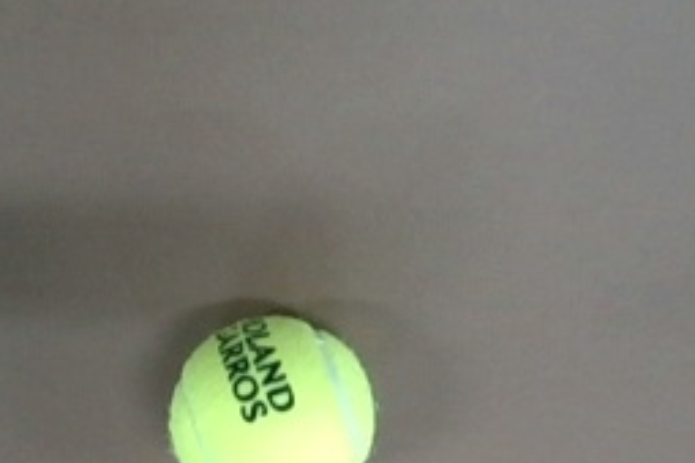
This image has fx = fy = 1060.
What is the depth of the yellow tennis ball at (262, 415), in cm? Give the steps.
Real size ≈ 6.4 cm
Endpoints: (178, 387), (370, 451)
Apparent size = sqrt((370 - 178)^2 + (451 - 387)^2) = 202 px
Distance = focal length * real size / apparent size = 1060 * 6.4 / 202 = 33.6 cm
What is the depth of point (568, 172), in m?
0.34
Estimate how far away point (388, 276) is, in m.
0.36
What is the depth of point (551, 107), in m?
0.33
